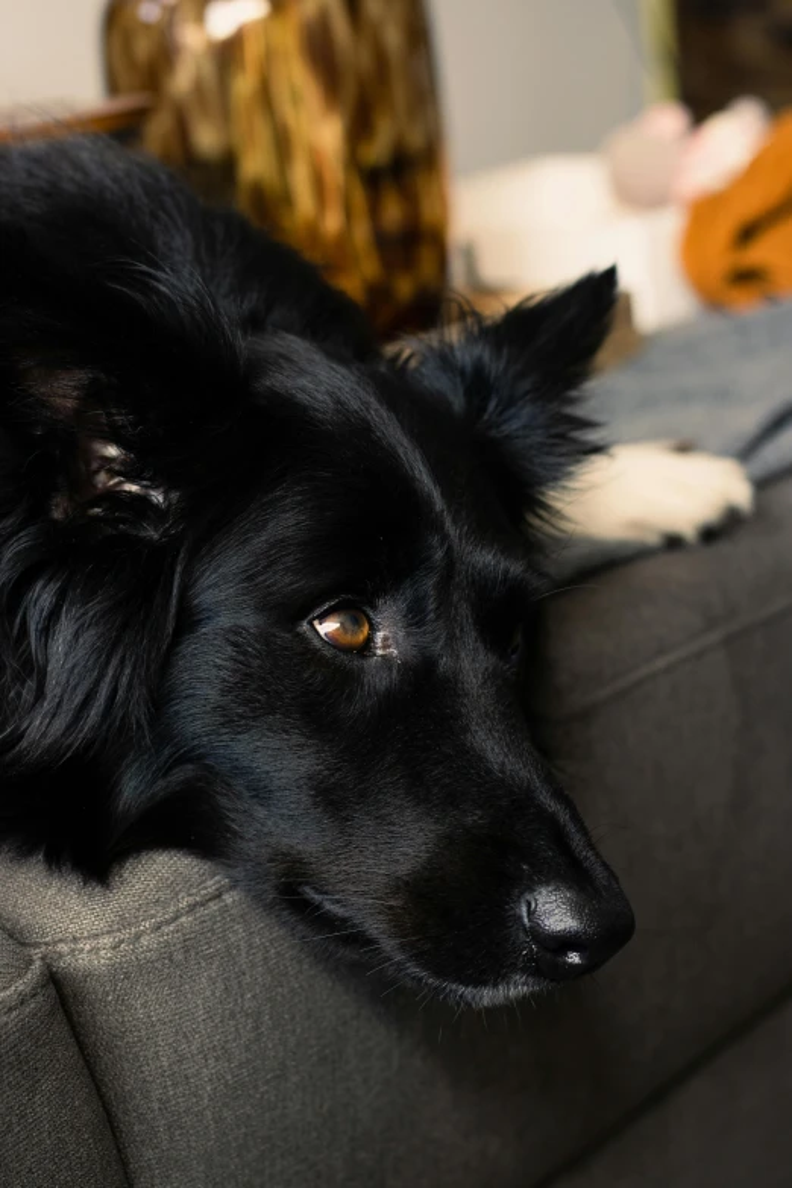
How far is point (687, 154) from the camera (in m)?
1.44
